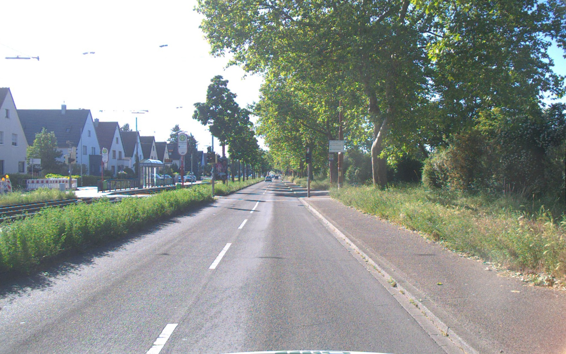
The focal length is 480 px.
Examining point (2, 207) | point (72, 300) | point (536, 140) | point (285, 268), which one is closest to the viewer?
point (72, 300)

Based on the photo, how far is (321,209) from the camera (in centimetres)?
1954

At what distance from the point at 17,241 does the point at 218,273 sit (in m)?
3.15

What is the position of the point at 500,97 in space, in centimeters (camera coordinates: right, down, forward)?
(724, -248, 1622)

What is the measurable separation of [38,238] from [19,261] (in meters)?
0.90

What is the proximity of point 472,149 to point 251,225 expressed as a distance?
1599cm

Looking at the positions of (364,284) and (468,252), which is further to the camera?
(468,252)

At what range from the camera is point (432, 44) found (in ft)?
26.4

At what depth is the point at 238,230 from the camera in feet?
43.5

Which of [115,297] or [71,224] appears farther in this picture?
[71,224]

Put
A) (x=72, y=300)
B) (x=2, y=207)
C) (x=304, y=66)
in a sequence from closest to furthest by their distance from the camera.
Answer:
(x=72, y=300) < (x=304, y=66) < (x=2, y=207)

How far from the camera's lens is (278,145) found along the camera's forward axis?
236 ft

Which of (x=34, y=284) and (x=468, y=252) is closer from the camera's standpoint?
(x=34, y=284)

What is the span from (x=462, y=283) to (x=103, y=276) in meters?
5.24

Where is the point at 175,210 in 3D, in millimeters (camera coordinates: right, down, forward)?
(-4269, 1317, 18118)

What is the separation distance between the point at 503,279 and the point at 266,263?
3.76 metres

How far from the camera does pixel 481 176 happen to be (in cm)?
2414

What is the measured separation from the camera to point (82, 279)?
23.5ft

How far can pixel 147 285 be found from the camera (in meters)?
6.62

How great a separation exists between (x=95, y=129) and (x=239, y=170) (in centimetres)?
2857

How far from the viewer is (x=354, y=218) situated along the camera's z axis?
15671mm

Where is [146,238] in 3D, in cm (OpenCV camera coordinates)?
(-341, 149, 1147)

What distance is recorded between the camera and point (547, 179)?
1890cm
